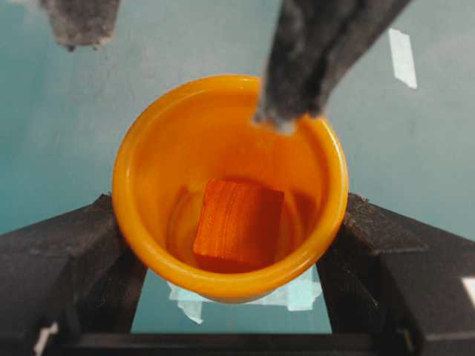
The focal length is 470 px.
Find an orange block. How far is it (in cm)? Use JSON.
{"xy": [237, 223], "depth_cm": 13.5}
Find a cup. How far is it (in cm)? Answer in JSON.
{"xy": [159, 156], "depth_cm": 13.0}
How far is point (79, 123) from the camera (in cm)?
27.1
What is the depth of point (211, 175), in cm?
15.4
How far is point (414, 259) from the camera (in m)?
0.086
